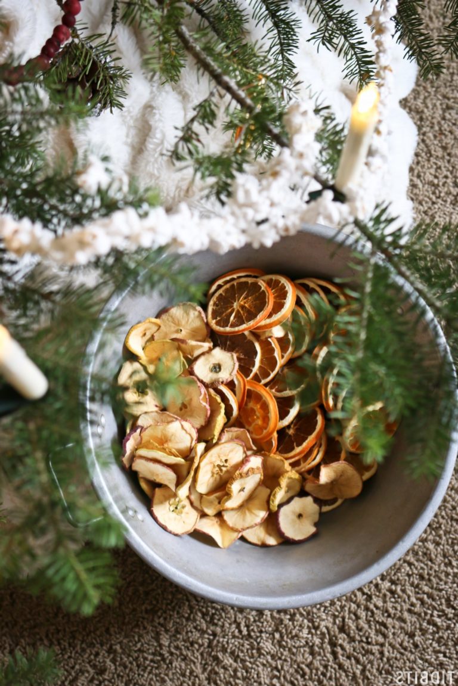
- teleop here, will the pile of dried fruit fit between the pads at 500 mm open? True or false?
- true
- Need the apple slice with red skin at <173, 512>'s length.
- approximately 56 mm
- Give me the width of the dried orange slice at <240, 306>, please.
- approximately 55 mm
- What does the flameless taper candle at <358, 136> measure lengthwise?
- approximately 84 mm
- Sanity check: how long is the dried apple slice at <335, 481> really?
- approximately 62 mm
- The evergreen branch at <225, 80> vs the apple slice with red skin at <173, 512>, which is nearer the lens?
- the evergreen branch
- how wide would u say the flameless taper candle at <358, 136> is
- approximately 17 mm
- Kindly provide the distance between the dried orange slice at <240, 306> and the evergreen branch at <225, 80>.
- approximately 279 mm
